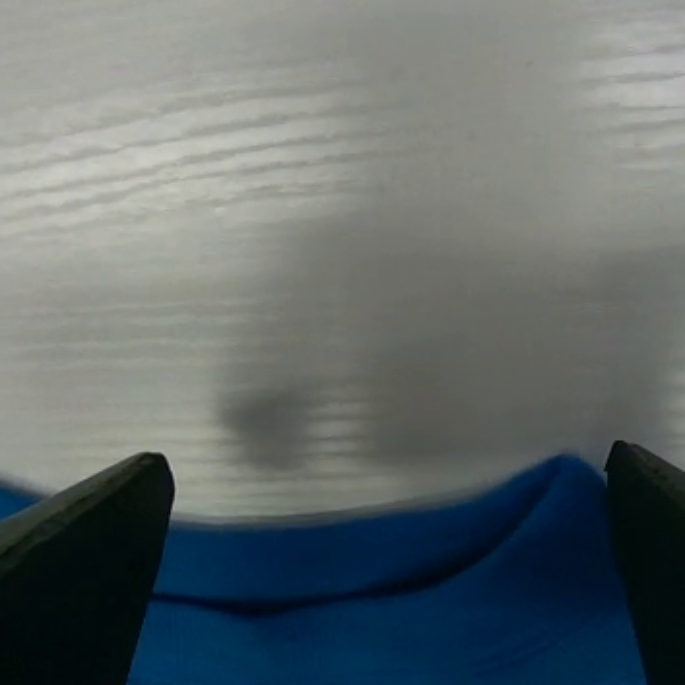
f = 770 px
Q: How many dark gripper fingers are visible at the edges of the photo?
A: Two gripper fingers.
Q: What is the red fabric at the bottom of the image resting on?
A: The fabric is blue, not red; it rests on a pale, grained surface.
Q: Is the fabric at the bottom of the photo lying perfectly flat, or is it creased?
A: The fabric is creased, with a fold running across it.
